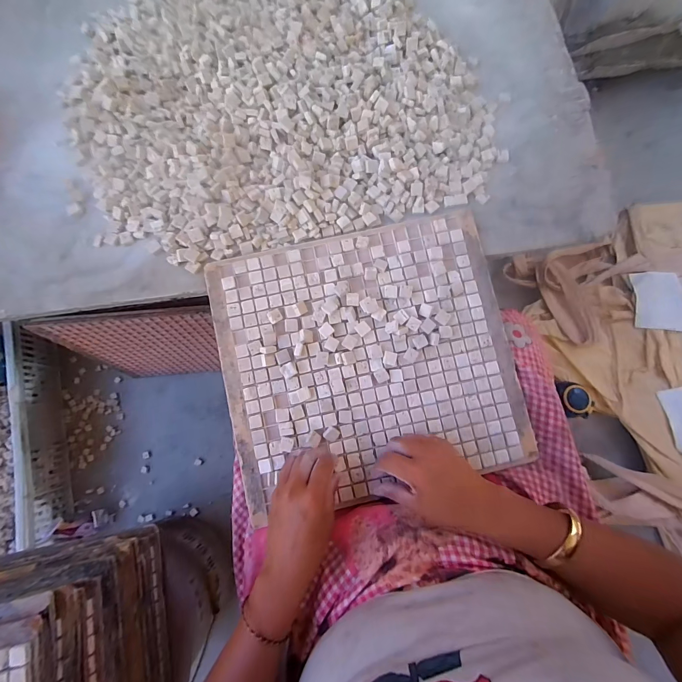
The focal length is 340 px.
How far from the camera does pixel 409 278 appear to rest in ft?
1.417

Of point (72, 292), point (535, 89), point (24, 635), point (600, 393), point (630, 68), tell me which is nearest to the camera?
point (24, 635)

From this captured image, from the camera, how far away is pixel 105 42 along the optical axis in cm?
50.7

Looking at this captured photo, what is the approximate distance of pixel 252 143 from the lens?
46.1 cm

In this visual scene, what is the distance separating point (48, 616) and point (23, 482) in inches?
22.39

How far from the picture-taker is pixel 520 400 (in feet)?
1.352

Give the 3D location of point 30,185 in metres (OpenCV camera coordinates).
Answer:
(-0.433, -0.217, 0.476)

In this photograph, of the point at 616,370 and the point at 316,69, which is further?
the point at 616,370

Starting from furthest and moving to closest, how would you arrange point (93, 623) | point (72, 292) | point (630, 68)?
point (630, 68)
point (72, 292)
point (93, 623)

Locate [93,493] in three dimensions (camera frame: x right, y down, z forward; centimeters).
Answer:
(-61.2, 37.6, 84.2)

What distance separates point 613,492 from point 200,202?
1.046 meters

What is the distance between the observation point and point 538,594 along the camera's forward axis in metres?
0.294

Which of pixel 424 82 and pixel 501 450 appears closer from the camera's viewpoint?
pixel 501 450

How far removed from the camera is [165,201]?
44.6 centimetres

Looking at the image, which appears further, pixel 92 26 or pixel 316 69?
pixel 92 26

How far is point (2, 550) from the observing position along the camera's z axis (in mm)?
741

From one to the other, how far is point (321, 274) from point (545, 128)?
0.378 m

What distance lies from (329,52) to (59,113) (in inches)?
15.63

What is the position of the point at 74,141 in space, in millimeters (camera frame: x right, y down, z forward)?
(-374, -281, 480)

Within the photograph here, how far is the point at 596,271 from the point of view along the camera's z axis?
948 millimetres

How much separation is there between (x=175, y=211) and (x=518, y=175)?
461mm

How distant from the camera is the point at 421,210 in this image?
0.450 metres

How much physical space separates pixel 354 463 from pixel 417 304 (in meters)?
0.207
